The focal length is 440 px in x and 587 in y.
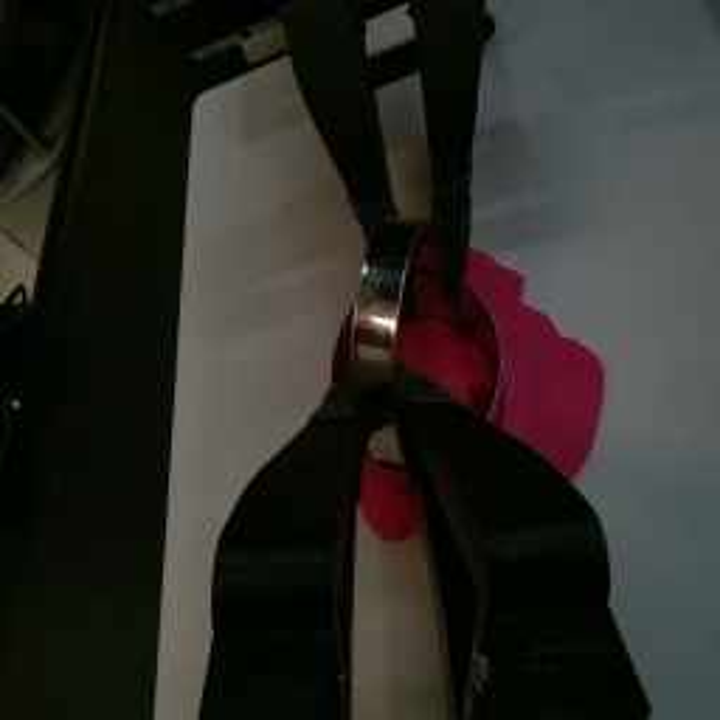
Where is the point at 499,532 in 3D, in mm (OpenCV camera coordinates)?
(23, 21, 73)

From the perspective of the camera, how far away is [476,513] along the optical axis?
0.260ft

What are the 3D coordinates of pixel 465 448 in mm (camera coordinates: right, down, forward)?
(24, 15, 99)

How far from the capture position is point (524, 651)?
67 mm

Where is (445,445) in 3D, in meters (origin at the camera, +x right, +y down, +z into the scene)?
(0.020, 0.015, 0.102)

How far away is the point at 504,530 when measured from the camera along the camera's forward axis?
0.073 meters

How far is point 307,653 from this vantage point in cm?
6.8

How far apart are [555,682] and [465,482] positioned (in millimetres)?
30

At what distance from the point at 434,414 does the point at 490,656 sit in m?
0.051

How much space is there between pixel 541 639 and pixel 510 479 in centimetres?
2.3

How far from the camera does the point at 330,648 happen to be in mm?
70

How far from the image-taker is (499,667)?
71 millimetres

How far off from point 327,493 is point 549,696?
1.73 inches

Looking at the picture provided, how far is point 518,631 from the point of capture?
6.9 cm

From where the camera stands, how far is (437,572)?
111 millimetres

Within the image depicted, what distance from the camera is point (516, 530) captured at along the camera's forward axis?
0.238ft

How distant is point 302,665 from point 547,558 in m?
0.041

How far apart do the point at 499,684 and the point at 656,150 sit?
187 mm
